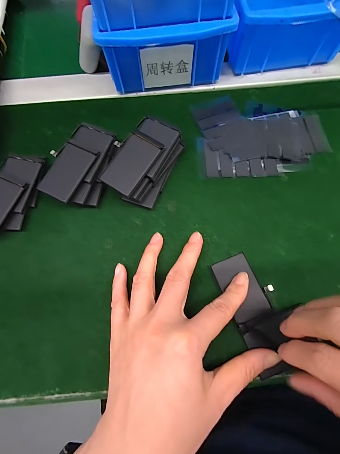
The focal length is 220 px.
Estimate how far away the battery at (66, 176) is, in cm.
21.0
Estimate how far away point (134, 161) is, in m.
0.198
